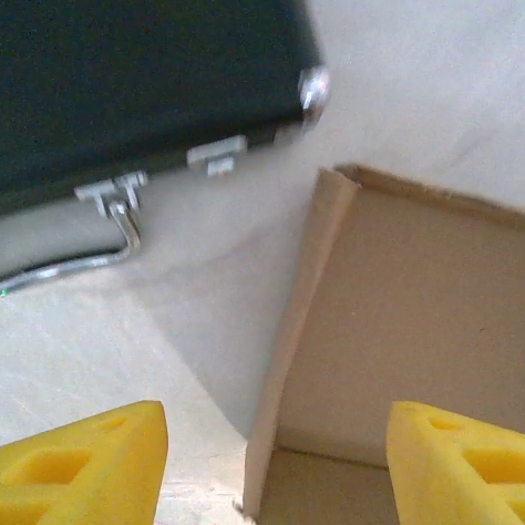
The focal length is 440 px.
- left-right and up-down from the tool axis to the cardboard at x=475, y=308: 4.6 inches right; 2.5 inches down
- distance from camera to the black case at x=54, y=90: 6.3 inches
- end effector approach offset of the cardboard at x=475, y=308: 5.7 inches
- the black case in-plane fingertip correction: 3.2 inches left; 2.3 inches up
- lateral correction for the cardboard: right
